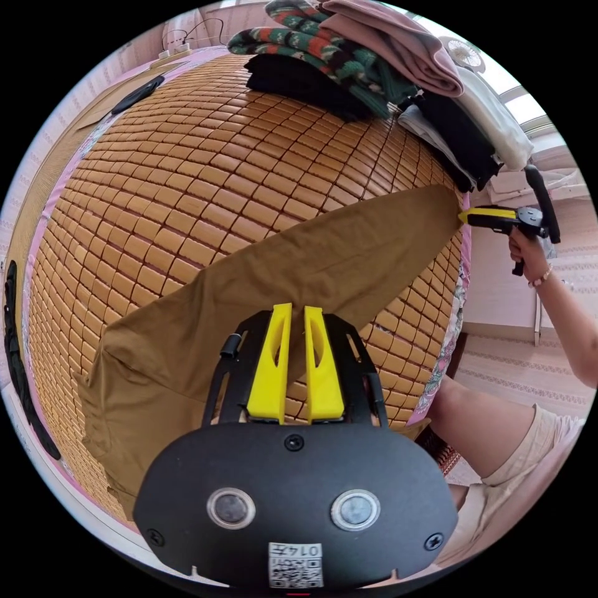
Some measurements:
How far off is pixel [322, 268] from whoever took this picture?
About 222 mm from the camera.
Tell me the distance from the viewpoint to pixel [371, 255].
About 241 mm from the camera.
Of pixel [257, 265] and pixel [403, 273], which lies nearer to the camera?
Pixel [257, 265], by the look of it.
